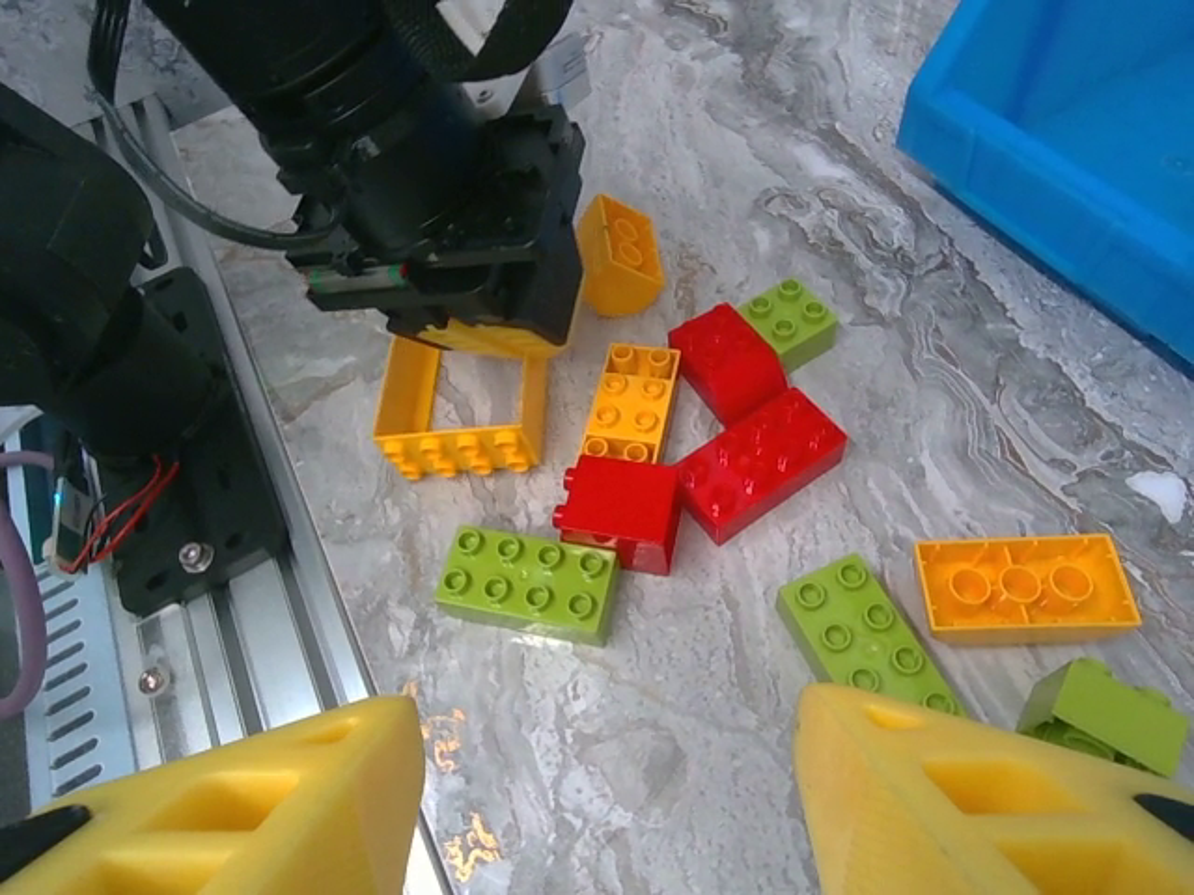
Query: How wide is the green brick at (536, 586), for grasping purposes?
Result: 3cm
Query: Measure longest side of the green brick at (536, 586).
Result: 6cm
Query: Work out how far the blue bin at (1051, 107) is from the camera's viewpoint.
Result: 37cm
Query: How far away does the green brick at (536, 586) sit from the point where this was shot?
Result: 26cm
